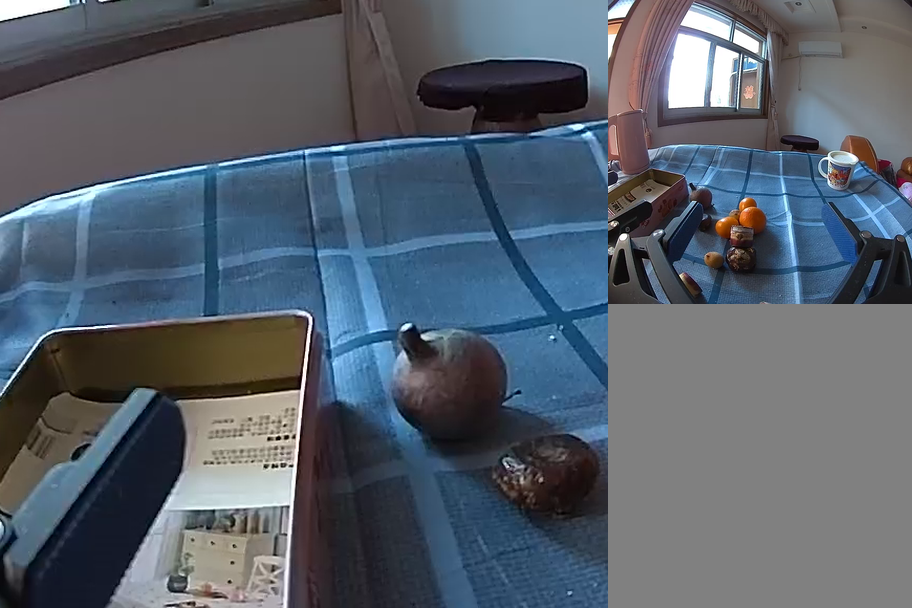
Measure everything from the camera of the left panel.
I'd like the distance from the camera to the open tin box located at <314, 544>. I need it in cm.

19.9

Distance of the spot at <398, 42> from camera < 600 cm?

Yes.

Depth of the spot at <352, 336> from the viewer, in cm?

36.0

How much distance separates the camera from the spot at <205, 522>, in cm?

25.4

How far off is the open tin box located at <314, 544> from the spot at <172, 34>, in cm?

162.0

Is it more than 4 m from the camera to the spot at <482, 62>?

No.

